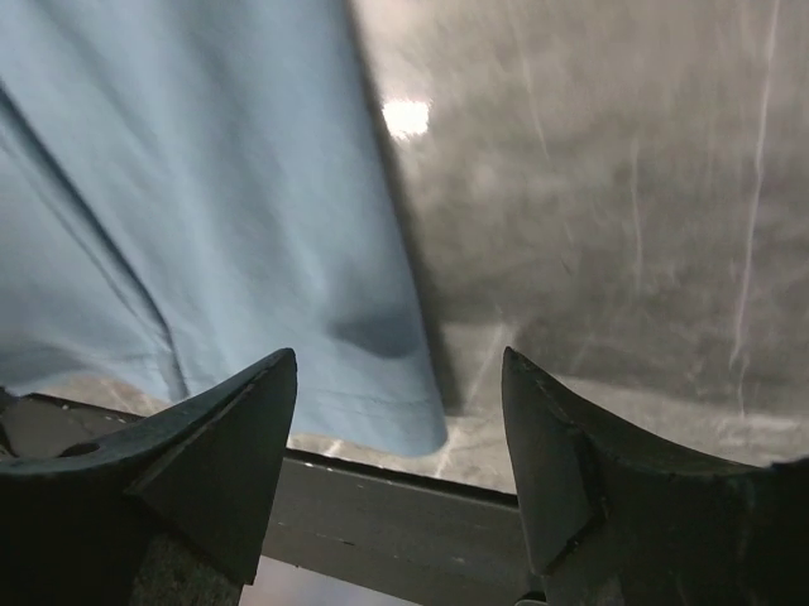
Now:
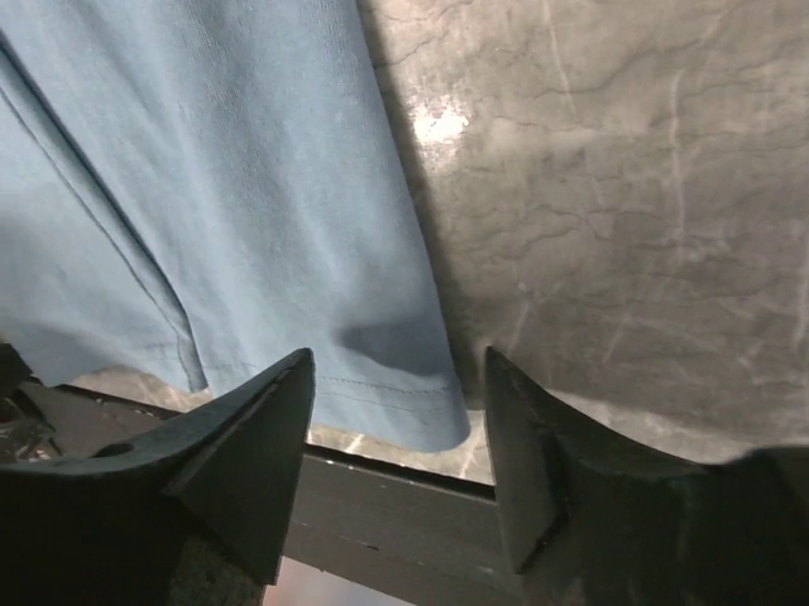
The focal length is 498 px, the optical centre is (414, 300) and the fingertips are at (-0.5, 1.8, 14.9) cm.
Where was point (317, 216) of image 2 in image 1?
[310, 244]
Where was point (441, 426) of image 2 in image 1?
[422, 432]
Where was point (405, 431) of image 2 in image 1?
[386, 437]
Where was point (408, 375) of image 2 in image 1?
[392, 388]
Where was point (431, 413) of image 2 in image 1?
[413, 422]
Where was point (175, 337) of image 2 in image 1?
[155, 349]
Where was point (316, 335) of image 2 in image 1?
[302, 350]
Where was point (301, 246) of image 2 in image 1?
[292, 271]
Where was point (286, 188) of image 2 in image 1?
[279, 218]
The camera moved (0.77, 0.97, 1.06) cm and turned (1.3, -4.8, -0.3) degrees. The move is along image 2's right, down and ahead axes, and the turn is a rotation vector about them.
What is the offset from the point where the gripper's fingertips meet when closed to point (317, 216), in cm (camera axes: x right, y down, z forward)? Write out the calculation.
In image 1: (310, 244)
Lens distortion: small
Without the rotation = (310, 244) rotated by (-1.3, 4.8, 0.3) degrees = (353, 256)
Shift in y = 256 - 216 = 40 px
Pixels from centre = 256 - 300 = -44 px
Depth = (focal length * move down - pixels from centre * move ahead) / shift = (498 * 0.97 - (-44) * 1.06) / 40 = (483.06 - (-46.64)) / 40 = 529.7 / 40 = 13.2 cm
Right of the camera = (x - centre x) * depth / focal length = (317 - 414) * 13.2 / 498 = -2.6 cm
Down from the camera = (y - centre y) * depth / focal length = (216 - 300) * 13.2 / 498 = -2.2 cm
Offset = (right, down, depth) - fingertips = (-2.6, -2.2, 13.2) - (-0.5, 1.8, 14.9) = (-2.1, -4.0, -1.7) cm
Would the fingertips close on that exact spot? no
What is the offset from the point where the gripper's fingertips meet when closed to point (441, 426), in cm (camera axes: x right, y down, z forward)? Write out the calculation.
In image 1: (422, 432)
Lens distortion: small
Without the rotation = (422, 432) rotated by (-1.3, 4.8, 0.3) degrees = (463, 445)
Shift in x = 463 - 441 = 22 px
Pixels from centre = 463 - 414 = 49 px
Depth = (focal length * move right - pixels from centre * move ahead) / shift = (498 * 0.77 - 49 * 1.06) / 22 = (383.46 - 51.94) / 22 = 331.52 / 22 = 15.1 cm
Right of the camera = (x - centre x) * depth / focal length = (441 - 414) * 15.1 / 498 = 0.8 cm
Down from the camera = (y - centre y) * depth / focal length = (426 - 300) * 15.1 / 498 = 3.8 cm
Offset = (right, down, depth) - fingertips = (0.8, 3.8, 15.1) - (-0.5, 1.8, 14.9) = (1.3, 2.0, 0.2) cm
Would the fingertips close on that exact spot? maybe
